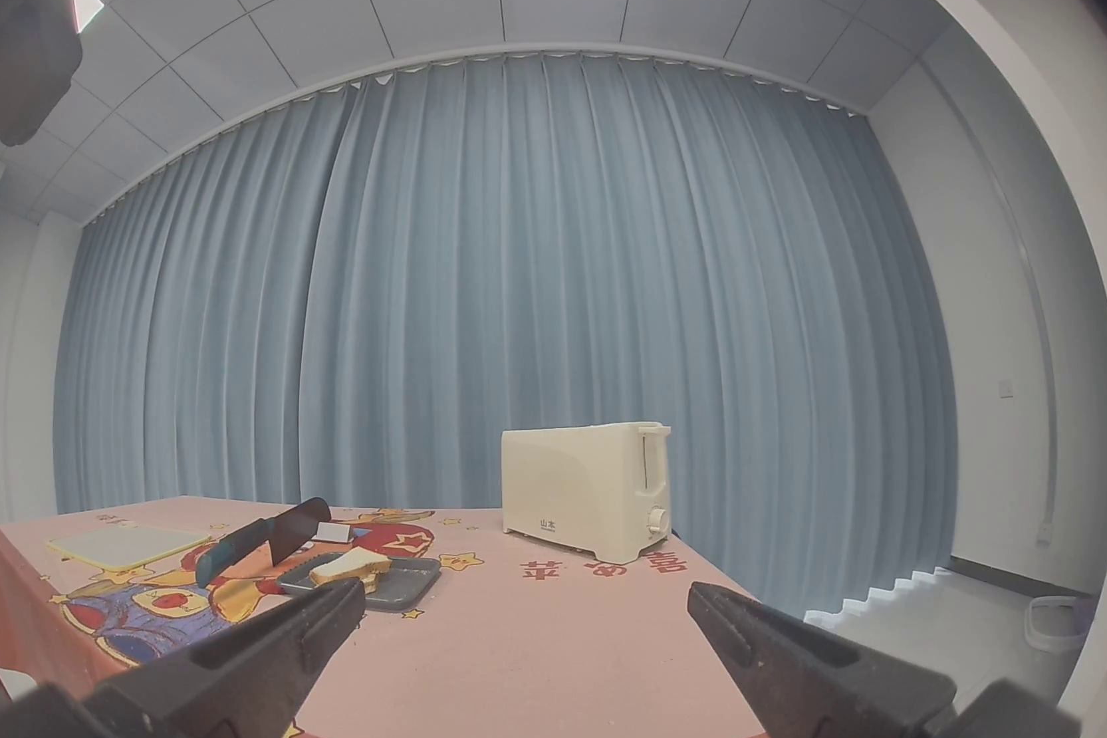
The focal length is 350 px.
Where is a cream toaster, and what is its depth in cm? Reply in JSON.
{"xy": [589, 489], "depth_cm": 39.5}
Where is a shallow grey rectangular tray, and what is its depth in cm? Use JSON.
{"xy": [403, 577], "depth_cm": 34.3}
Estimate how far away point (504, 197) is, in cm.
122.5
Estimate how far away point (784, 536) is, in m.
1.124
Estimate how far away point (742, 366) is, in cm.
118.1
